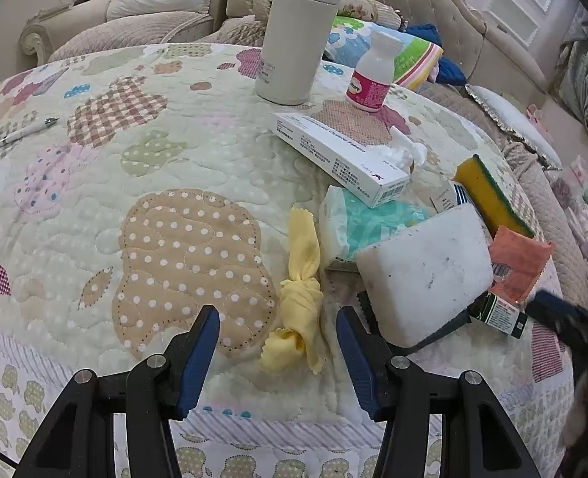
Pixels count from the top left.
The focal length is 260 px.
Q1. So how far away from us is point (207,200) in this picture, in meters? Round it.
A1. Estimated at 0.17 m.

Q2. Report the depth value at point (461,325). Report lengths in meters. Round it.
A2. Roughly 0.16 m.

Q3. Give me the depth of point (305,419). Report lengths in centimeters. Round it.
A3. Depth: 11 cm.

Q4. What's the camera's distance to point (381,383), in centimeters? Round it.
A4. That's 7 cm.

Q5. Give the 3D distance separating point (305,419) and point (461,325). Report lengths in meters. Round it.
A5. ~0.13 m

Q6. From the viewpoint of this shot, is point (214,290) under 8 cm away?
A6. no

